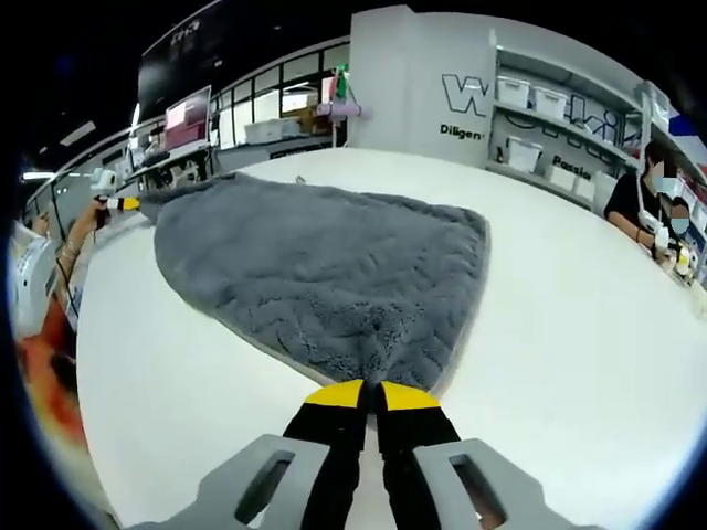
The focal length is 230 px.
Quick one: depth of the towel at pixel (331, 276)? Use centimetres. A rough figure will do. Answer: 18
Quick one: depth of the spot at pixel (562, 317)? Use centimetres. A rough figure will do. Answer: 16
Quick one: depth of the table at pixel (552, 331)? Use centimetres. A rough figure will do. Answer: 15
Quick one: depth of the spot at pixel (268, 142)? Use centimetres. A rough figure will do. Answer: 196
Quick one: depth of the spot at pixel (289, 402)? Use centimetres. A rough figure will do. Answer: 11
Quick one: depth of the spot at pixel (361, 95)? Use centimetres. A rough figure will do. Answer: 215
